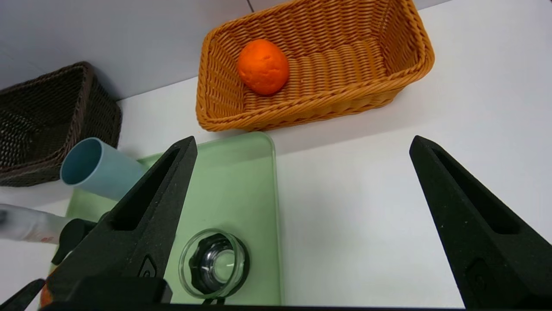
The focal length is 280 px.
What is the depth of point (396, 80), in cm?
29.9
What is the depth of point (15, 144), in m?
0.59
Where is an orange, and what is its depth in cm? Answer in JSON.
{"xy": [263, 65], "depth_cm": 38.5}
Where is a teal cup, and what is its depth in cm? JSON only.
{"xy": [98, 171], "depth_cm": 36.6}
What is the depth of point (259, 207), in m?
0.39
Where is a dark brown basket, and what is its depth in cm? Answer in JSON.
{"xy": [60, 109], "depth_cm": 57.1}
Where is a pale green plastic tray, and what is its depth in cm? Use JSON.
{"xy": [230, 204], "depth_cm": 40.1}
